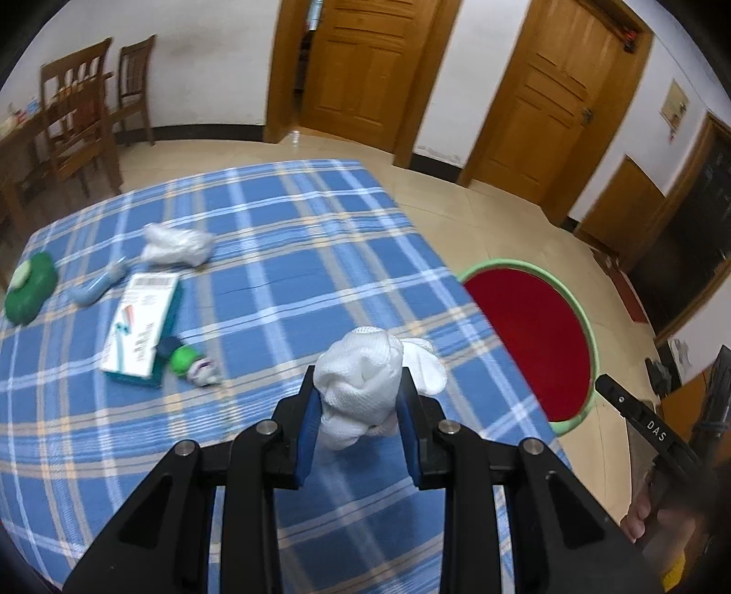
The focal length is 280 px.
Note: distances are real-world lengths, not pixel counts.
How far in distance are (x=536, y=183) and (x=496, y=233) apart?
923 millimetres

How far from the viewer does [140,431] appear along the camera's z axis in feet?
0.422

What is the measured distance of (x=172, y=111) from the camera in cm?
132.7

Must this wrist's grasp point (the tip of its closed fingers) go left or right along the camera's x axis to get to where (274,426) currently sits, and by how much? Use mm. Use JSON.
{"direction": "left", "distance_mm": 26}

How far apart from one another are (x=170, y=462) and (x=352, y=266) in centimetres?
21.8

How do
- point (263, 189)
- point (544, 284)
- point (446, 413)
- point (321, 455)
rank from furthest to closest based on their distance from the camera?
point (544, 284) → point (263, 189) → point (446, 413) → point (321, 455)

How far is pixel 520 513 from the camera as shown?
0.047 metres

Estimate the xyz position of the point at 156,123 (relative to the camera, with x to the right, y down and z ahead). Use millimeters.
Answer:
(-1569, -1364, 1378)

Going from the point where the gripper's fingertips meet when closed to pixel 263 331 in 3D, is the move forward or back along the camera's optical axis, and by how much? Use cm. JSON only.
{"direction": "forward", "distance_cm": 6.6}

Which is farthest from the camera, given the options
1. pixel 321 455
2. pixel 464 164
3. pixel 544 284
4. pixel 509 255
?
pixel 464 164

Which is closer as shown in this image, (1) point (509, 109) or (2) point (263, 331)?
(2) point (263, 331)

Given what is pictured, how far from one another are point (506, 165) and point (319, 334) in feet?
7.107

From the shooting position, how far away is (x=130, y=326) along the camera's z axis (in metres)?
0.150

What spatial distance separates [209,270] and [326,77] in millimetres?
2025

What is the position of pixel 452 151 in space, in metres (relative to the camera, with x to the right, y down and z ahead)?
(0.572, -0.967, 1.547)

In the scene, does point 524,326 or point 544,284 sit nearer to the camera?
point 544,284

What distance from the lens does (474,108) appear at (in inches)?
50.58

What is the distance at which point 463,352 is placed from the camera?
0.718 feet

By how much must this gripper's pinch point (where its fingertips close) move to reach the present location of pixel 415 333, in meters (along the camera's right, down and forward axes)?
(0.042, -0.010, 0.090)

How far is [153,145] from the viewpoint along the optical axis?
4.788 feet

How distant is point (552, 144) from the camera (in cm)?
150.6

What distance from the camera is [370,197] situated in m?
0.333

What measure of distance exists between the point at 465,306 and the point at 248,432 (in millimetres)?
223

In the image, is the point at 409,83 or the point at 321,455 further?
the point at 409,83

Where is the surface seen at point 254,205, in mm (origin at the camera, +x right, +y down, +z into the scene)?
(-120, -108, 284)

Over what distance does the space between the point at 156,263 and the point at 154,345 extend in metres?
0.095

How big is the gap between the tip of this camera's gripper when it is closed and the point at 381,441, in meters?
0.065
